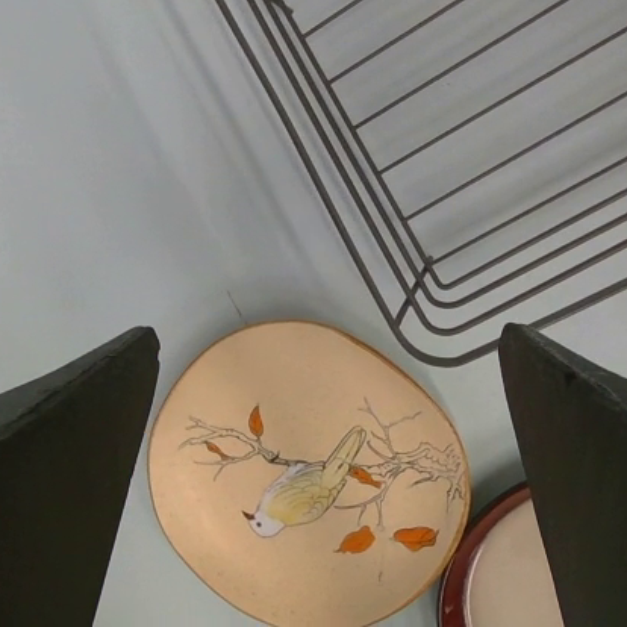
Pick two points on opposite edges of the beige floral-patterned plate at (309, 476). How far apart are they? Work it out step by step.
Physical span ≈ 20.2 cm
Edges: (192, 364), (420, 593)
Apparent span = √((420 - 192)² + (593 - 364)²) = 323 px
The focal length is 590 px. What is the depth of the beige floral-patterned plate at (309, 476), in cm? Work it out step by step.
Depth = focal length · physical span / apparent span = 590 · 20.2 / 323 = 36.9 cm
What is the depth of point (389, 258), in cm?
36.5
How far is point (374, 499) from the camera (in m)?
0.377
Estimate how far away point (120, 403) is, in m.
0.124
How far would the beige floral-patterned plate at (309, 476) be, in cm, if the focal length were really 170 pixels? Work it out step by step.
Depth = focal length · physical span / apparent span = 170 · 20.2 / 323 = 10.6 cm
